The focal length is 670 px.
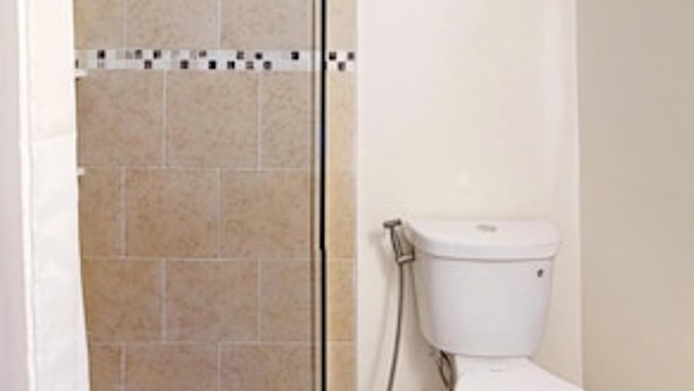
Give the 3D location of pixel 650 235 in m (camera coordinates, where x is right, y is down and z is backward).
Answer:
(0.78, 0.10, -1.80)

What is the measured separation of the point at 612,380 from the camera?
199 centimetres

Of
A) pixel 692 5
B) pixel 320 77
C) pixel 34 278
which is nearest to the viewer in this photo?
pixel 34 278

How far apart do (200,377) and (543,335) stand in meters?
1.01

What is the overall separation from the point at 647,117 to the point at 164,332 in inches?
56.3

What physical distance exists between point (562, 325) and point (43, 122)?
6.06 ft

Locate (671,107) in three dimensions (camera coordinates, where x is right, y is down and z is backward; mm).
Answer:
(793, -216, -1706)

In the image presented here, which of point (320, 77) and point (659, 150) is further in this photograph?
point (659, 150)

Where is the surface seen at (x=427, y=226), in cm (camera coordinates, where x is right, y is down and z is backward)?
(22, 9, -194)

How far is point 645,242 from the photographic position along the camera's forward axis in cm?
182

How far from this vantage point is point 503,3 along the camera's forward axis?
208 cm

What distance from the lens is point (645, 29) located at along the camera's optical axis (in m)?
1.80

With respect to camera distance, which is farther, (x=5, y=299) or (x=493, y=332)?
(x=493, y=332)

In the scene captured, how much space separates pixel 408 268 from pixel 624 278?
0.60 m

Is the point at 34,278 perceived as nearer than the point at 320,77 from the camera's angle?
Yes

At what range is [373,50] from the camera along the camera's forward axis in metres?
2.05

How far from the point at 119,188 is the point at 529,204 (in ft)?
4.06

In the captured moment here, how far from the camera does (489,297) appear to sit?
1.85 meters

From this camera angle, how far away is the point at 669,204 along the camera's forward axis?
1720 mm

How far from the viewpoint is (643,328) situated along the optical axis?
1.84m

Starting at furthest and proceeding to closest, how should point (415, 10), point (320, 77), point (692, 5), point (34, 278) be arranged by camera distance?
point (415, 10)
point (692, 5)
point (320, 77)
point (34, 278)

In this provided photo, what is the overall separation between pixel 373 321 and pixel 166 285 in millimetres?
650

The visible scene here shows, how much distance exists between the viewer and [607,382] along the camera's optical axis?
6.61ft
